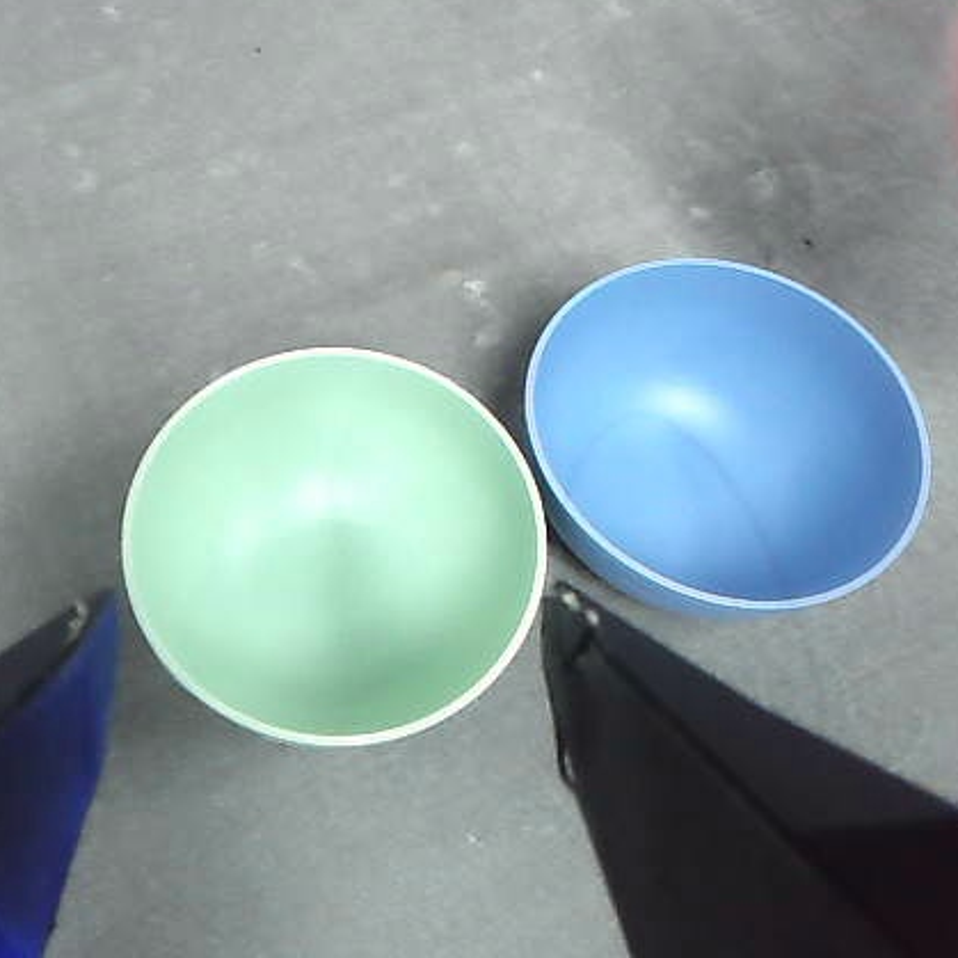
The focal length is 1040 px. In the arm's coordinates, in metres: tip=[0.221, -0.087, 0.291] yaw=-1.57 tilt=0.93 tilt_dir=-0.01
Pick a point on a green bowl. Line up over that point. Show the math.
Green bowl: at (332, 517)
Where the gripper would land: (333, 919)
Gap right in the picture: about 0.001 m
Gap up in the picture: about 0.152 m
Picture right, in the arm's axes = (cos(yaw), sin(yaw)) = (cos(-1.57), sin(-1.57)) = (0.001, -1.000)
Picture up, in the arm's axes = (-sin(yaw), cos(yaw)) = (1.000, 0.001)
Move = gap right * picture right + gap up * picture up = 0.001 * (0.001, -1.000) + 0.152 * (1.000, 0.001) = (0.152, -0.001) m
New position = tip + move = (0.221, -0.087) + (0.152, -0.001) = (0.373, -0.088) m
Length of the move = sqrt(0.152^2 + (-0.001)^2) = 0.152 m
Already lined up (within 0.02 m)? 0.152 >= 0.02, so no
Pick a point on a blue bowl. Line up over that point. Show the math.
Blue bowl: at (730, 442)
Where the gripper would land: (333, 919)
Gap right in the picture: about 0.177 m
Gap up in the picture: about 0.188 m
Picture right, in the arm's axes = (cos(yaw), sin(yaw)) = (cos(-1.57), sin(-1.57)) = (0.001, -1.000)
Picture up, in the arm's axes = (-sin(yaw), cos(yaw)) = (1.000, 0.001)
Move = gap right * picture right + gap up * picture up = 0.177 * (0.001, -1.000) + 0.188 * (1.000, 0.001) = (0.188, -0.177) m
New position = tip + move = (0.221, -0.087) + (0.188, -0.177) = (0.409, -0.264) m
Length of the move = sqrt(0.188^2 + (-0.177)^2) = 0.258 m
Already lined up (within 0.02 m)? 0.258 >= 0.02, so no
